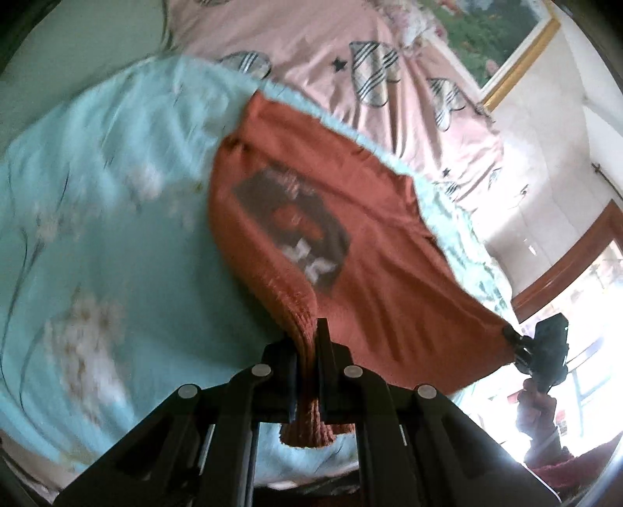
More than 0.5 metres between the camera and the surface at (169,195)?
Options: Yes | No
No
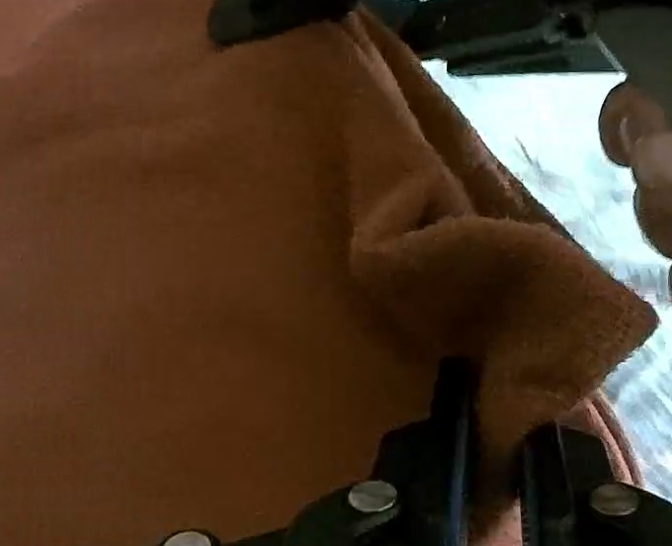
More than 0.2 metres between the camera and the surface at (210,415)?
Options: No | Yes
No
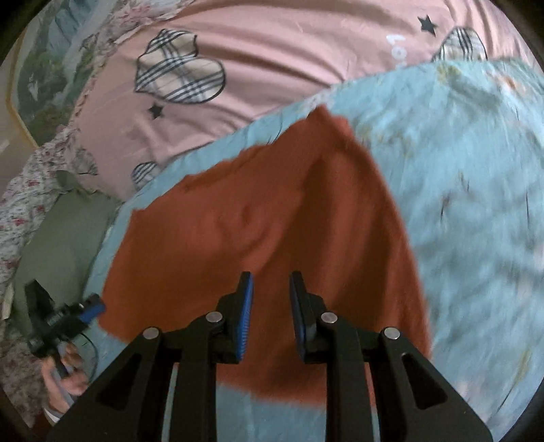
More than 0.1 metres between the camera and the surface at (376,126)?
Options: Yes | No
Yes
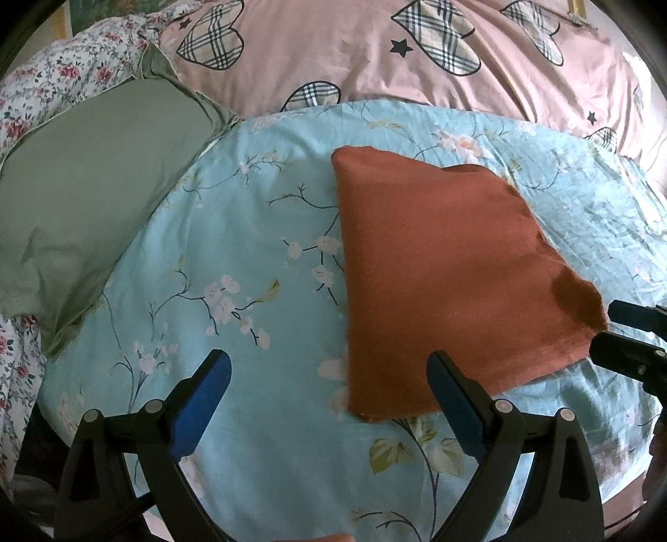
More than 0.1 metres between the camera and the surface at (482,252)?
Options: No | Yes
Yes
